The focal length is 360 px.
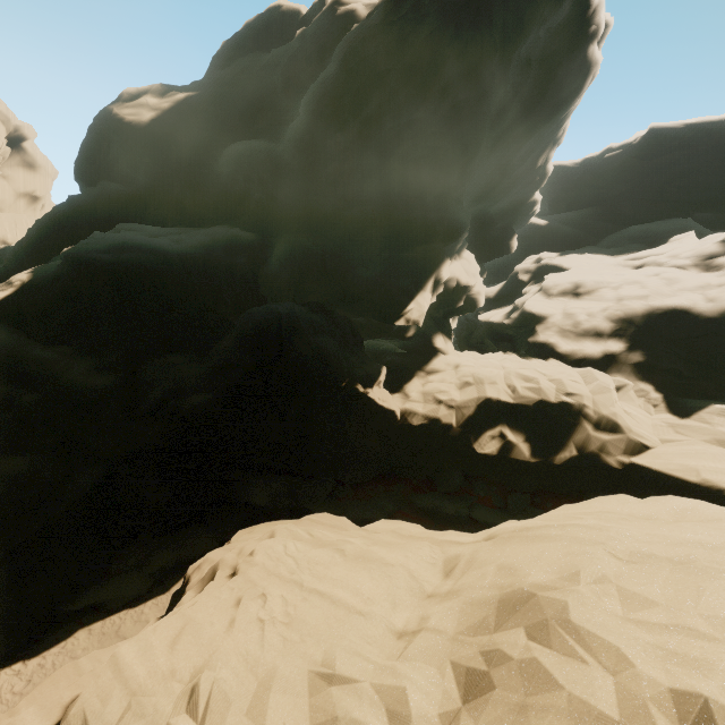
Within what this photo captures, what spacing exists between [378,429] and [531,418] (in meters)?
8.21

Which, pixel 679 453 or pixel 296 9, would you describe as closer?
pixel 679 453

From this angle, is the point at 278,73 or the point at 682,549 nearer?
the point at 682,549

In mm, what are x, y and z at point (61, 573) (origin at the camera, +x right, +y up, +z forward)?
(-11253, -7904, 13562)

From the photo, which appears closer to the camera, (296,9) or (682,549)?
(682,549)

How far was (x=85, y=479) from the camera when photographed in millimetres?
13578

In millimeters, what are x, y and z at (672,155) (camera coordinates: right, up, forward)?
(35924, 23971, 42031)

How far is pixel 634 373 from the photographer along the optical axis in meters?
21.4

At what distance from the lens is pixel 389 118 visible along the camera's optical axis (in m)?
22.5

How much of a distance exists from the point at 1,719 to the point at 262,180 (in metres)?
27.1

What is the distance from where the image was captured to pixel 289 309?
1695cm

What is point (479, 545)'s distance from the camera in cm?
677

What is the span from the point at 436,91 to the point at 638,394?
21.1m

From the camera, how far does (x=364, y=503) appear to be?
19719 mm

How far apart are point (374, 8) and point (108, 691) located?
37298mm

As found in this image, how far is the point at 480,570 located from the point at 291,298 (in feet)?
60.9

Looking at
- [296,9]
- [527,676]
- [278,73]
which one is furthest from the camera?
[296,9]

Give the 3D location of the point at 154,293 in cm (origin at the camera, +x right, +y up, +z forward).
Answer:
(-1056, 348, 1842)

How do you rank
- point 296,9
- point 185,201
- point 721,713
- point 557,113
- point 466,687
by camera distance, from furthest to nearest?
1. point 296,9
2. point 185,201
3. point 557,113
4. point 466,687
5. point 721,713

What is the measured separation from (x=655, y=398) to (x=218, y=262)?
1023 inches

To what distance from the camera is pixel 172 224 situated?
30094 mm

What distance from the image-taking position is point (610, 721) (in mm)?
3566

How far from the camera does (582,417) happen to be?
61.4 feet
